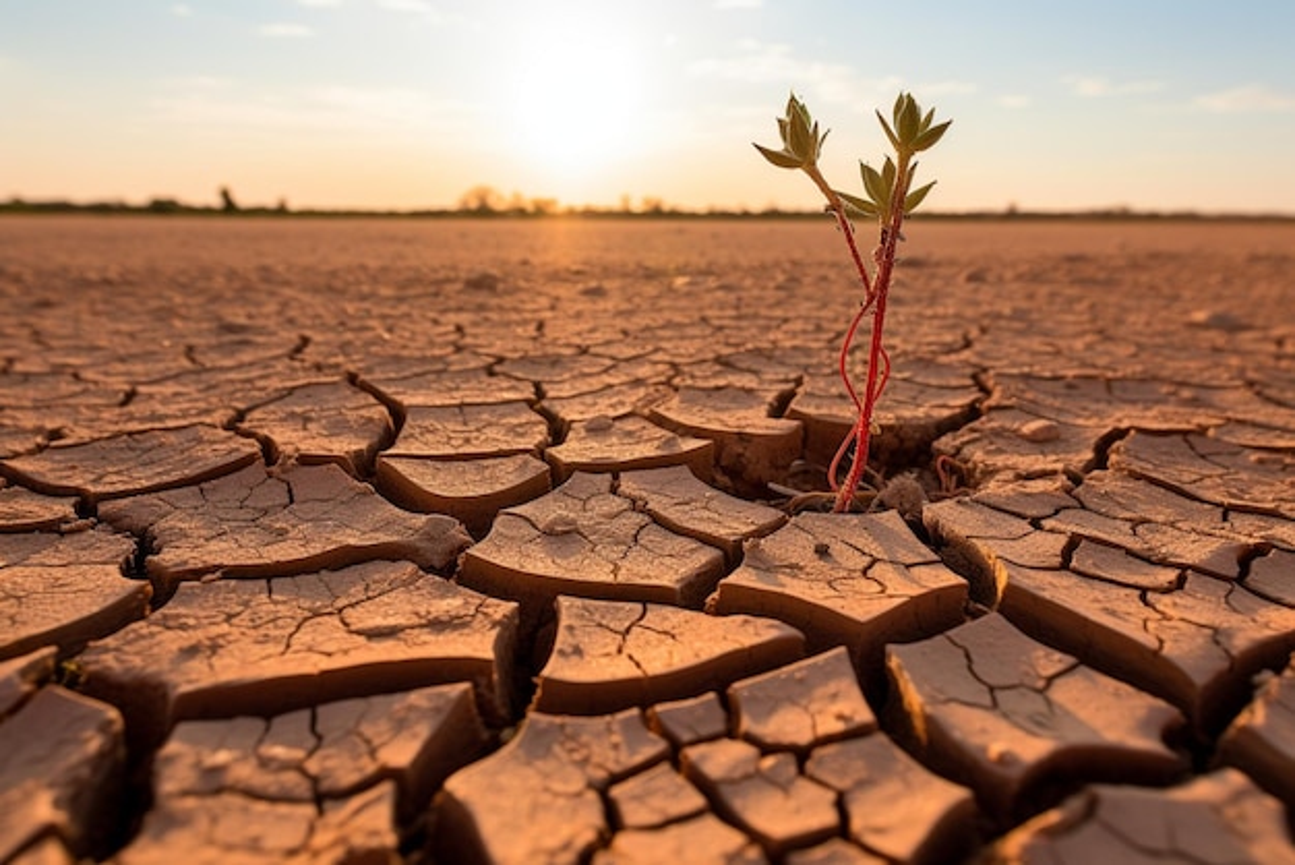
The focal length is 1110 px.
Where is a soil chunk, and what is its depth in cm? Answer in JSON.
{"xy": [305, 644], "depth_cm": 41.4}
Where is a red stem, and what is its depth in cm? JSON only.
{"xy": [876, 352], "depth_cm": 52.6}
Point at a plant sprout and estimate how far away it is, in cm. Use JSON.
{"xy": [876, 284], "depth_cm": 51.0}
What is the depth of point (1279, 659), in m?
0.409
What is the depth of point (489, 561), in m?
0.471
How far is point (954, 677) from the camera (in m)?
0.396
